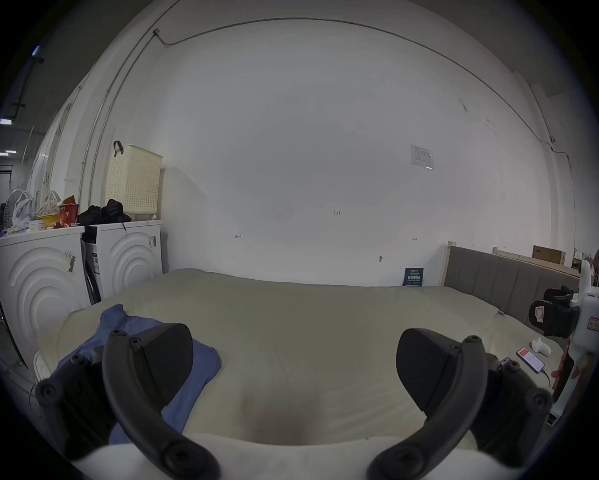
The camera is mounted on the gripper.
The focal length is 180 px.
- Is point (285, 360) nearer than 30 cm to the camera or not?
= No
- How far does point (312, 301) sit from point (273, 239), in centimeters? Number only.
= 50.1
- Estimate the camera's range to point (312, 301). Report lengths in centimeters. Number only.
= 85.4
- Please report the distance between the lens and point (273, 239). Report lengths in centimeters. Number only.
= 117.8
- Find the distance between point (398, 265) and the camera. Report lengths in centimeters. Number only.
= 118.4
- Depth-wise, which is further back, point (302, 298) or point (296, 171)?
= point (296, 171)
